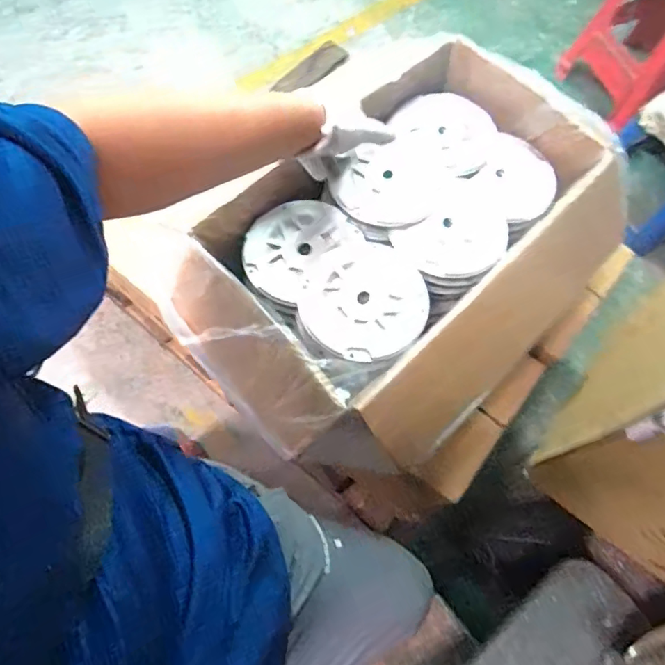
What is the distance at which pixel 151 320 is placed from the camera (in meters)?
1.198

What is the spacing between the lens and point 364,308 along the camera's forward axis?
1.822 feet

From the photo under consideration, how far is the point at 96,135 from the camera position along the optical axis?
0.364 m

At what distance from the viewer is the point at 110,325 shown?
138.2 centimetres

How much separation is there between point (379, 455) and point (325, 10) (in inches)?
66.78

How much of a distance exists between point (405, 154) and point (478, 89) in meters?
0.142

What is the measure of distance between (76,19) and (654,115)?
5.818ft

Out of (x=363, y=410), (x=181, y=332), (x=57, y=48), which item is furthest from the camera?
(x=57, y=48)

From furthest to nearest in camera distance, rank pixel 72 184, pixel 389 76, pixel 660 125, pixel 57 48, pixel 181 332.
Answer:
pixel 57 48 > pixel 660 125 > pixel 389 76 > pixel 181 332 > pixel 72 184

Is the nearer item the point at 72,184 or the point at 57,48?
the point at 72,184

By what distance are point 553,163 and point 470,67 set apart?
6.49 inches

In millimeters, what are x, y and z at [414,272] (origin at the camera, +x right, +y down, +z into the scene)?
(92, -67, 575)

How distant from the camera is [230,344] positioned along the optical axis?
0.546 m

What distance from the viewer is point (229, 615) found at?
444 mm

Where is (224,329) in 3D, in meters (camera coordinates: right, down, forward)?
(-0.115, -0.003, 0.544)

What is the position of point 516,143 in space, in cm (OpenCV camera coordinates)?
(23.9, -24.5, 66.6)

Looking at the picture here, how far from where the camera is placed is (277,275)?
582mm

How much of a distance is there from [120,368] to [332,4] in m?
1.375

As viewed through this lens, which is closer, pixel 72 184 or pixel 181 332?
pixel 72 184

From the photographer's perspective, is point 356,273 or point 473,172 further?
point 473,172

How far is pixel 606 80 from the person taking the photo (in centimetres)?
164.0

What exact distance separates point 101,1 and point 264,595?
6.473 feet

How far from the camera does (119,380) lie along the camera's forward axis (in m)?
1.282
